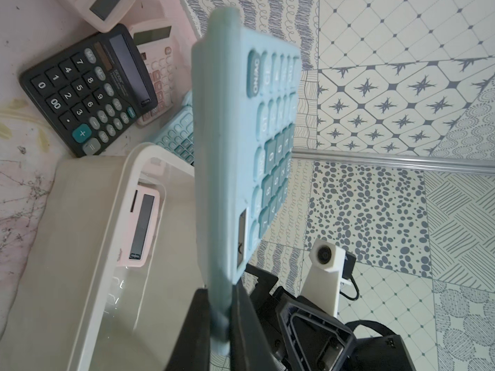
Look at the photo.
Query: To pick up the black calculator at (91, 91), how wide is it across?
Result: About 146 millimetres.
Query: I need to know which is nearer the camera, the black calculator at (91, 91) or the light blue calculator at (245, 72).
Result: The light blue calculator.
